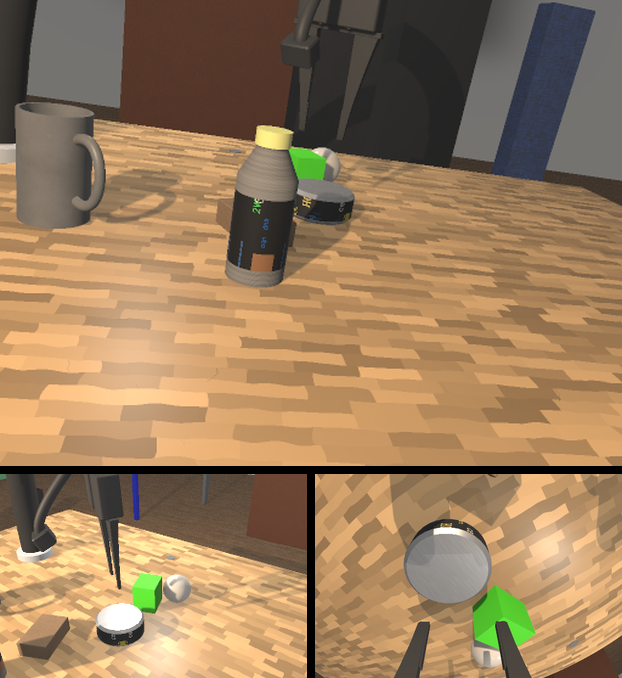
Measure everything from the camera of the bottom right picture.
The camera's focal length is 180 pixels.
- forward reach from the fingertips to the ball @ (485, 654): 5.5cm
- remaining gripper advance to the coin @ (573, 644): 10.8cm
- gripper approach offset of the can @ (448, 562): 6.2cm
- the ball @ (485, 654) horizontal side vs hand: right
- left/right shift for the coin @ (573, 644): 22.6cm to the right
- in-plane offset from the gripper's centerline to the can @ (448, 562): 1.3cm to the left, 1.5cm up
